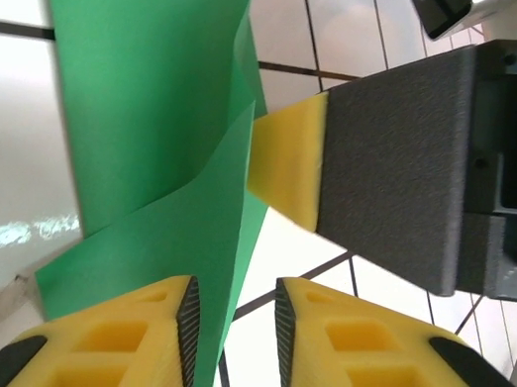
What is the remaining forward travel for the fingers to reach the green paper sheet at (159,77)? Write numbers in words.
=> seven centimetres
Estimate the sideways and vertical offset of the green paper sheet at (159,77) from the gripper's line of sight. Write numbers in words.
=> three centimetres left / three centimetres up
